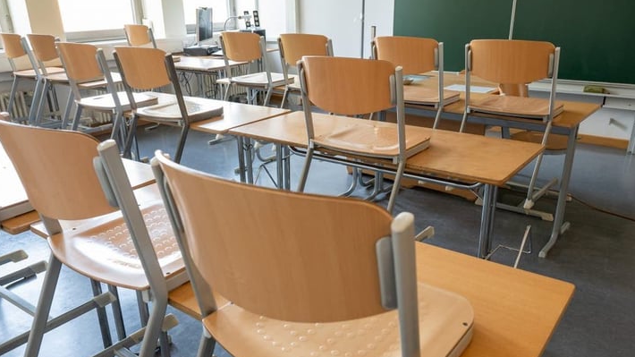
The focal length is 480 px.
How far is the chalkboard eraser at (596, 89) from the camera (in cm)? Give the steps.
Opposite edges: (583, 88), (606, 90)
Real size ~ 19.8 cm
Size in the image = sqrt((606 - 583)**2 + (90 - 88)**2) = 23 px
Depth = focal length * real size / size in the image = 480 * 19.8 / 23 = 413.2 cm
